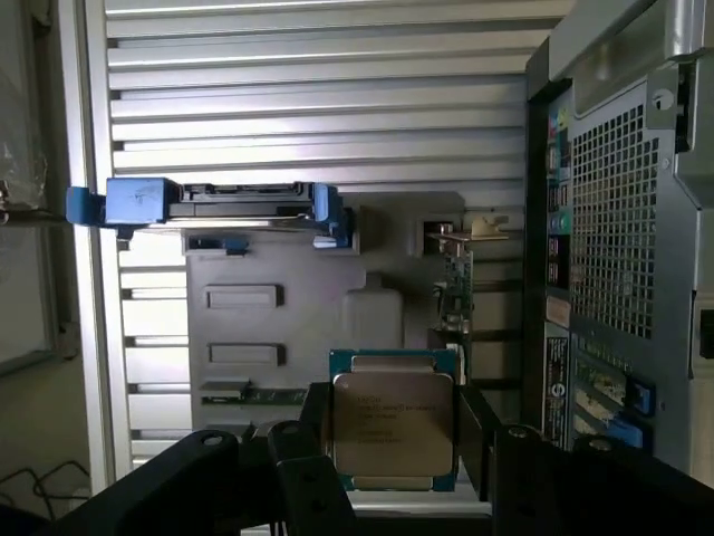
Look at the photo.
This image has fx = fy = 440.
does the cpu at (x=393, y=421) exceed 2.7 inches in distance from the camera
Write 1 for yes and 0 for no.
1
does the surface at (x=540, y=176) exceed 20 inches in distance from the camera
Write 1 for yes and 0 for no.
0
does the surface at (x=463, y=136) exceed 30 inches in distance from the camera
Write 1 for yes and 0 for no.
0
does the surface at (x=438, y=139) exceed 6 inches in distance from the camera
Write 1 for yes and 0 for no.
1
does the surface at (x=609, y=264) exceed 6 inches in distance from the camera
Write 1 for yes and 0 for no.
1
does the surface at (x=59, y=257) exceed 30 inches in distance from the camera
Write 1 for yes and 0 for no.
1
Compute the depth of the surface at (x=521, y=393) in camera coordinates.
That's 13.3 inches.
